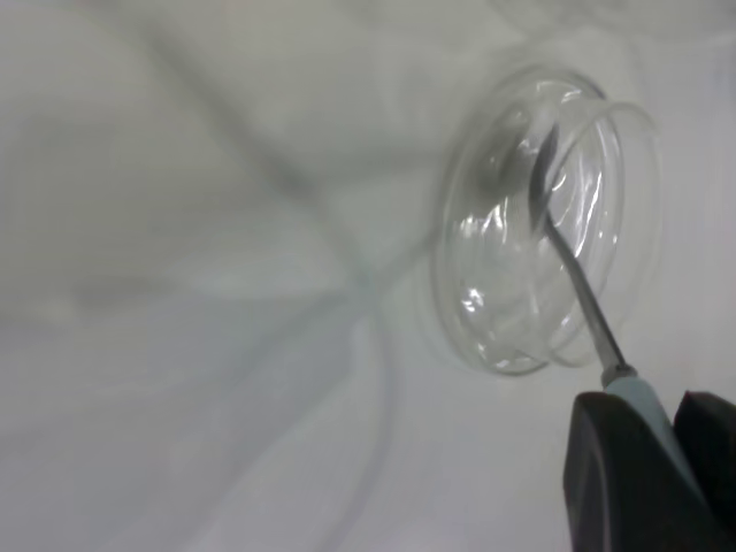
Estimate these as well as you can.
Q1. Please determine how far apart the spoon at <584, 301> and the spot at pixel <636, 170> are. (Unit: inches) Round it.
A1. 2 in.

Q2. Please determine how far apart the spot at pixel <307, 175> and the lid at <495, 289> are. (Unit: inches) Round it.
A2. 3 in.

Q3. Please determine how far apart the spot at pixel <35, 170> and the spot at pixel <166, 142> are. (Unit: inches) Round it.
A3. 1 in.

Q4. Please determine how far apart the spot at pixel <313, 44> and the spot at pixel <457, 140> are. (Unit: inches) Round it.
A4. 2 in.

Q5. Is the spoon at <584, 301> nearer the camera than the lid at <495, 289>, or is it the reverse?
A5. The lid.

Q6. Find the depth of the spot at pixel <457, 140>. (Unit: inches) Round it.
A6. 8 in.

